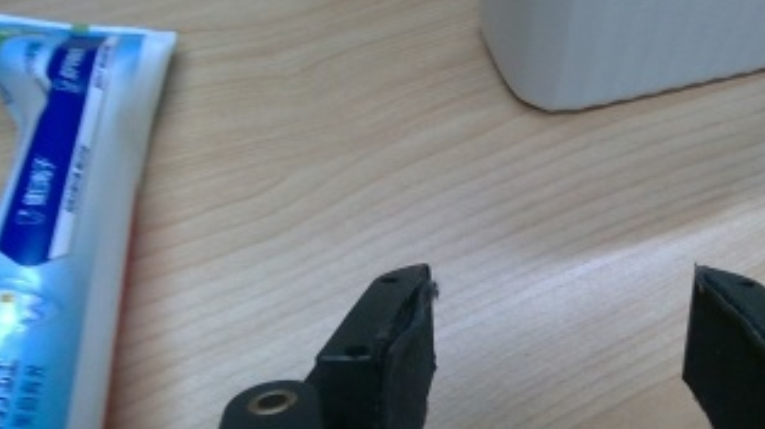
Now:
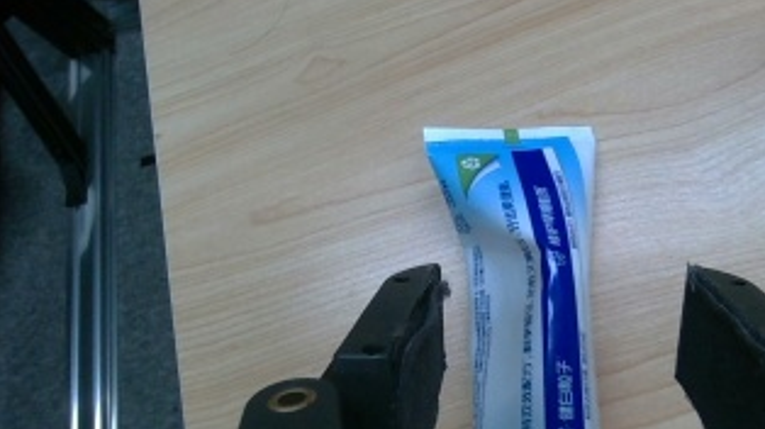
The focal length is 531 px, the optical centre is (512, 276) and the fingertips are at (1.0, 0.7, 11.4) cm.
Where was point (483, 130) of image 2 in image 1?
[50, 22]
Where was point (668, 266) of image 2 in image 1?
[241, 138]
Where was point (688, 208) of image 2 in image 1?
[266, 95]
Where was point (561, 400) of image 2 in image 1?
[30, 189]
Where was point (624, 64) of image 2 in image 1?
out of view
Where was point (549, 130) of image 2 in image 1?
[126, 29]
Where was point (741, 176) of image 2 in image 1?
[316, 71]
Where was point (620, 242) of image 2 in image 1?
[196, 123]
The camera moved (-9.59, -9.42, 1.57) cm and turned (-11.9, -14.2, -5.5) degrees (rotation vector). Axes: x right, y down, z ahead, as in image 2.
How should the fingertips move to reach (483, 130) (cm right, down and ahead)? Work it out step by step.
Same point in image 1: (50, 22)
Lens distortion: small
Corrected for the turn = (50, 22) rotated by (11.9, 14.2, 5.5) degrees = (231, -110)
Parallax in x = 231 - 483 = -252 px
Pixels from centre = 231 - 512 = -281 px
Depth = (focal length * move right - pixels from centre * move ahead) / parallax = (531 * (-9.59) - (-281) * 1.57) / (-252) = (-5092.29 - (-441.17)) / (-252) = -4651.12 / (-252) = 18.5 cm
Right of the camera = (x - centre x) * depth / focal length = (483 - 512) * 18.5 / 531 = -1.0 cm
Down from the camera = (y - centre y) * depth / focal length = (130 - 276) * 18.5 / 531 = -5.1 cm
Offset = (right, down, depth) - fingertips = (-1.0, -5.1, 18.5) - (1.0, 0.7, 11.4) = (-2.0, -5.8, 7.1) cm
Is that point where the fingertips would close? no
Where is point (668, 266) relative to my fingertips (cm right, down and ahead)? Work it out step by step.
Same point in image 1: (241, 138)
Lens distortion: small
Corrected for the turn = (241, 138) rotated by (11.9, 14.2, 5.5) degrees = (396, 10)
Parallax in x = 396 - 668 = -272 px
Pixels from centre = 396 - 512 = -116 px
Depth = (focal length * move right - pixels from centre * move ahead) / parallax = (531 * (-9.59) - (-116) * 1.57) / (-272) = (-5092.29 - (-182.12)) / (-272) = -4910.17 / (-272) = 18.1 cm
Right of the camera = (x - centre x) * depth / focal length = (668 - 512) * 18.1 / 531 = 5.3 cm
Down from the camera = (y - centre y) * depth / focal length = (266 - 276) * 18.1 / 531 = -0.3 cm
Offset = (right, down, depth) - fingertips = (5.3, -0.3, 18.1) - (1.0, 0.7, 11.4) = (4.3, -1.0, 6.7) cm
Is that point where the fingertips would close? no
